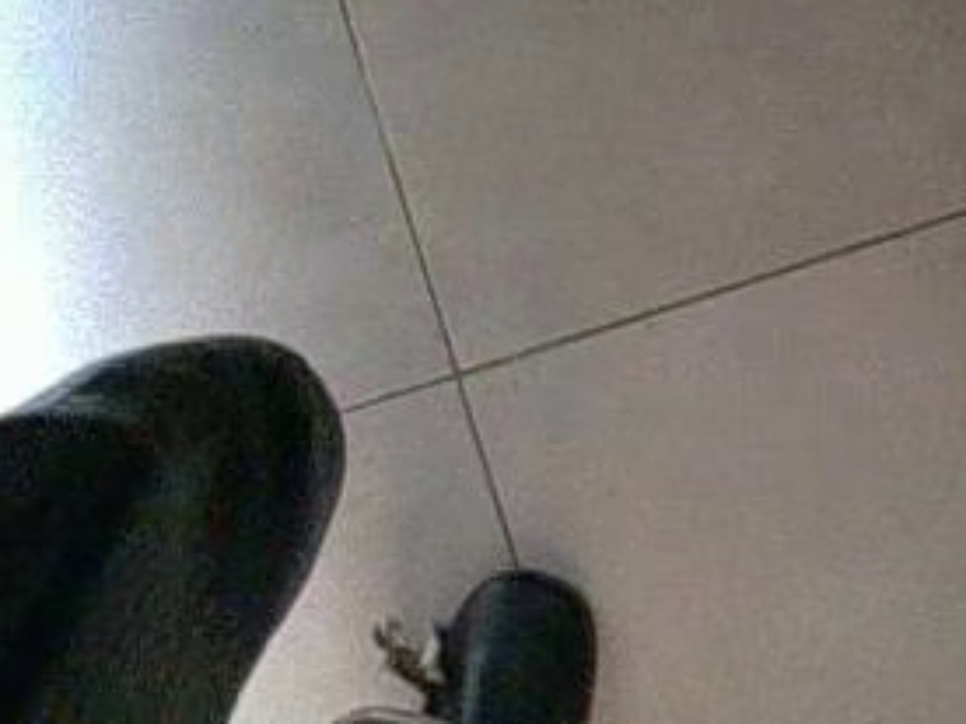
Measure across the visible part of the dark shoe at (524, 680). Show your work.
Physical size ≈ 6.4 cm
Opposite edges: (439, 664), (590, 694)
Size in the image = sqrt((590 - 439)^2 + (694 - 664)^2) = 154 px
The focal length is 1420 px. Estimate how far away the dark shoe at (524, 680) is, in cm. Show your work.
Depth = focal length * physical size / size in the image = 1420 * 6.4 / 154 = 59.0 cm
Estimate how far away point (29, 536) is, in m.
0.067
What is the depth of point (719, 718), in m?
0.611
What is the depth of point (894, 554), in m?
0.623
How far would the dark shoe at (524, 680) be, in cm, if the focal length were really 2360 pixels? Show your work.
Depth = focal length * physical size / size in the image = 2360 * 6.4 / 154 = 98.1 cm
